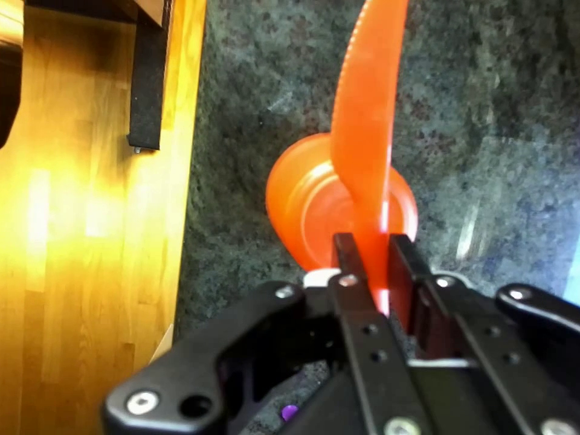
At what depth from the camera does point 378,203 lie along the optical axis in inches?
6.34

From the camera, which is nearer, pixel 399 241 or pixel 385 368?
pixel 385 368

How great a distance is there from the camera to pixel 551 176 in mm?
271

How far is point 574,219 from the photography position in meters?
0.277

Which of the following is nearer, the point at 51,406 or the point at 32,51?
the point at 32,51

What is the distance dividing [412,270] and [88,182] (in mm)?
1195

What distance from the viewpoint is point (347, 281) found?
5.08 inches

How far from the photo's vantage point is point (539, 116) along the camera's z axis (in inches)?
10.41

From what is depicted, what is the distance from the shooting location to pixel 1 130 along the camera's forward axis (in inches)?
16.33

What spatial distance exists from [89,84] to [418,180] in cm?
109.0

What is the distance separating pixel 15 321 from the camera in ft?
4.133

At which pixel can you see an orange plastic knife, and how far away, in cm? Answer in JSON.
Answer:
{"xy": [366, 103], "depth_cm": 15.3}

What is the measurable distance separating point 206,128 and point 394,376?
0.682 feet

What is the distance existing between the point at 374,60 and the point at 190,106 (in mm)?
1071

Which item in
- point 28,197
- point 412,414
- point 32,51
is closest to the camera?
point 412,414

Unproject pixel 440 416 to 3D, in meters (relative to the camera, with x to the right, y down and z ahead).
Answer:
(0.028, 0.037, 0.082)

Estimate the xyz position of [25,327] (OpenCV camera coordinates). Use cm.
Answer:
(-75.6, 31.4, 126.4)

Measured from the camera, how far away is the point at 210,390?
0.088m
